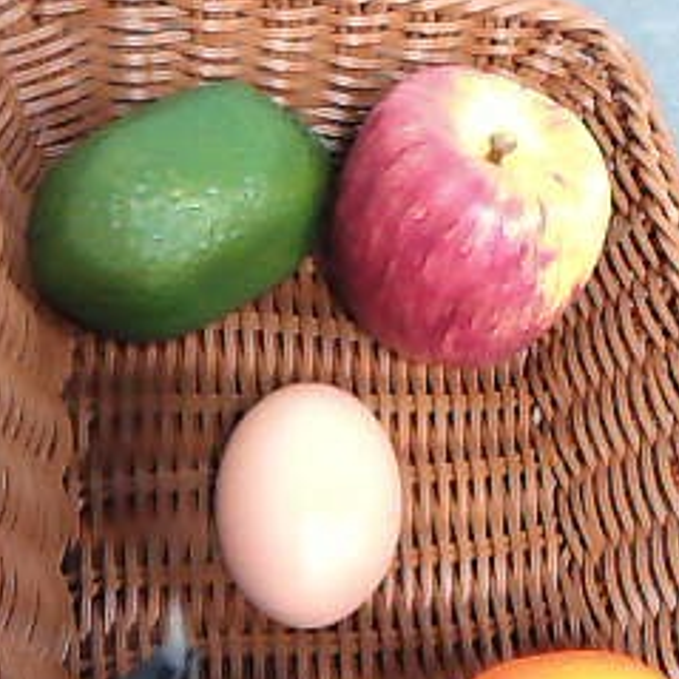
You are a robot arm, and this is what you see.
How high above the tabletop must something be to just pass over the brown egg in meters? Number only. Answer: 0.048
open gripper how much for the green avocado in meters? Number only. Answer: 0.052
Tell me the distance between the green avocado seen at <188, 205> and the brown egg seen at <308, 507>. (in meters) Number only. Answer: 0.076
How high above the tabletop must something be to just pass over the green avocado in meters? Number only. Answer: 0.066
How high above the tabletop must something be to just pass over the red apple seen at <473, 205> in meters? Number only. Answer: 0.079
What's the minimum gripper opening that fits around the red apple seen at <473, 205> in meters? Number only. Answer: 0.068
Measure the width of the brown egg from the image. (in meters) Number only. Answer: 0.043
